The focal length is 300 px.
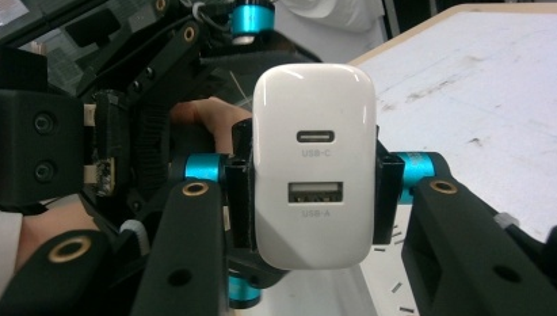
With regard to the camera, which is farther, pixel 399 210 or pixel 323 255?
pixel 399 210

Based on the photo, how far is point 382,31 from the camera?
5.828 ft

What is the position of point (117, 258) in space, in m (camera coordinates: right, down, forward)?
(-0.035, 0.022, 0.064)

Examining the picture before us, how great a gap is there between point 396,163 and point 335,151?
0.019 metres

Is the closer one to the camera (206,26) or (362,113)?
(362,113)

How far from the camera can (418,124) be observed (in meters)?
0.332

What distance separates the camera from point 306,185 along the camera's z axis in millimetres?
88

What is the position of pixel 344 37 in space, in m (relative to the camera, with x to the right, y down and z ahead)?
(0.405, -0.735, 1.786)

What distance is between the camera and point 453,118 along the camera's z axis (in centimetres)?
31.4

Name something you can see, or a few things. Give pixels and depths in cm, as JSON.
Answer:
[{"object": "white USB charger", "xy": [315, 171], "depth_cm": 8.7}]

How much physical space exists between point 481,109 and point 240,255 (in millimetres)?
312

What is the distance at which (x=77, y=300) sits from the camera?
4.7 cm

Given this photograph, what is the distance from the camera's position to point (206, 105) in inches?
6.55

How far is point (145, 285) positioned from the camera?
4.9 cm

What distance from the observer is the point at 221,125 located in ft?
0.535

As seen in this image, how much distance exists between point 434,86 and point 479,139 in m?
0.127

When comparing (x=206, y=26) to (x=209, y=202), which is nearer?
(x=209, y=202)

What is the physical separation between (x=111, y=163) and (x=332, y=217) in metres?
0.103
